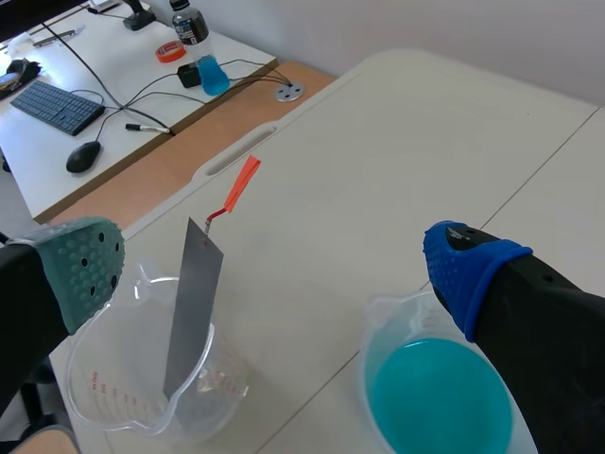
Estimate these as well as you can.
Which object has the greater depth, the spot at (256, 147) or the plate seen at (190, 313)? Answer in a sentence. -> Comparing the spot at (256, 147) with the plate seen at (190, 313), the object at greater depth is the spot at (256, 147).
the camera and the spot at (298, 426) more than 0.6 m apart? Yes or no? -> no
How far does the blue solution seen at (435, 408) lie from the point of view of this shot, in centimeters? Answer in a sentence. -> Along the camera's viewing axis, the blue solution seen at (435, 408) is 22.8 cm out.
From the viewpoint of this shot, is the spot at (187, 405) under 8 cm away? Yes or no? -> no
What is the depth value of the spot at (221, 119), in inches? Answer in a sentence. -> From the lens, the spot at (221, 119) is about 34.5 in away.
